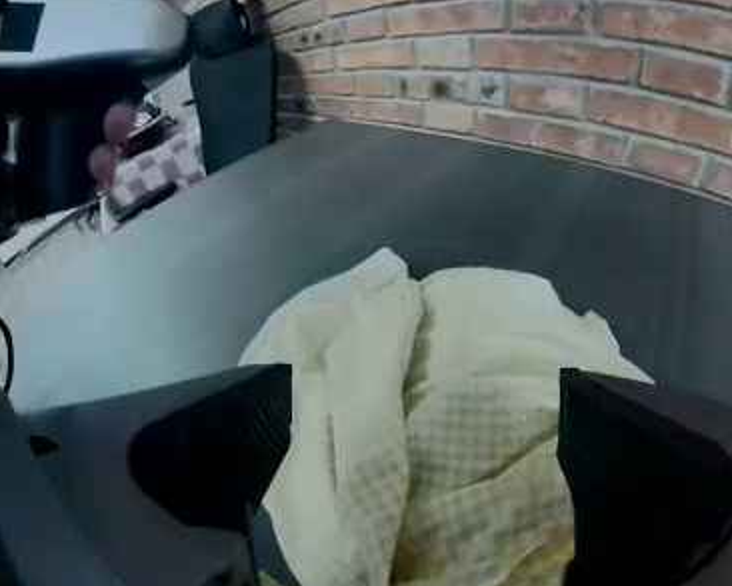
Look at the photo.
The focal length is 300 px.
Of the surface at (207, 267) and the surface at (321, 423), the camera is farther from the surface at (207, 267).
In terms of distance to the camera, between the surface at (279, 179) and the surface at (271, 227) the larger belongs to the surface at (279, 179).
The picture puts the surface at (271, 71) at a depth of 586 mm.
Along the camera's viewing axis, the surface at (381, 147) is 494 mm out.
The picture puts the surface at (677, 125) at a depth of 207 mm.
